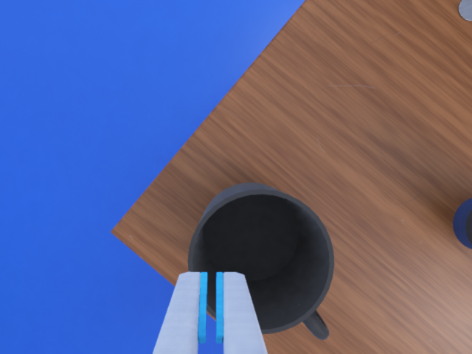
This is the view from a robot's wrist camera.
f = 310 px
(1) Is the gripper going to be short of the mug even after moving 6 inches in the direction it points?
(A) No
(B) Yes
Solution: (A) No
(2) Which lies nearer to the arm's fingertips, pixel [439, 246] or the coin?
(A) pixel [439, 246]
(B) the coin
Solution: (A) pixel [439, 246]
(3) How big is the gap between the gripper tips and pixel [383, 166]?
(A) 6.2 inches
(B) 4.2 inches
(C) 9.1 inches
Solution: (C) 9.1 inches
